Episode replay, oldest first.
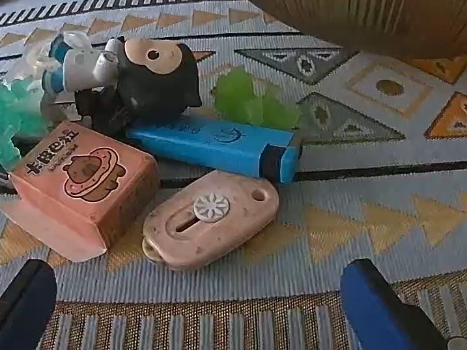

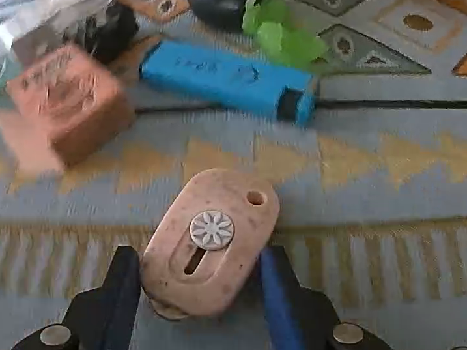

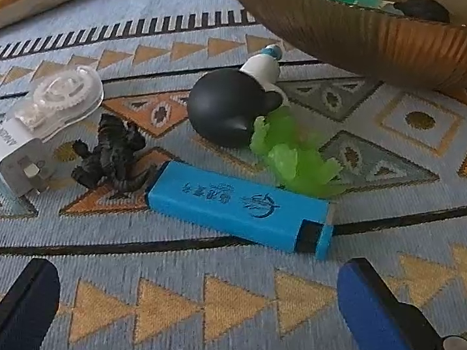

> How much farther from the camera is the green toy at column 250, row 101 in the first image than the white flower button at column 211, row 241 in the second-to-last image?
2.5 inches
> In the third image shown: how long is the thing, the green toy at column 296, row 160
approximately 1.9 inches
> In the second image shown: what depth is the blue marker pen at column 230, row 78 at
approximately 6.5 inches
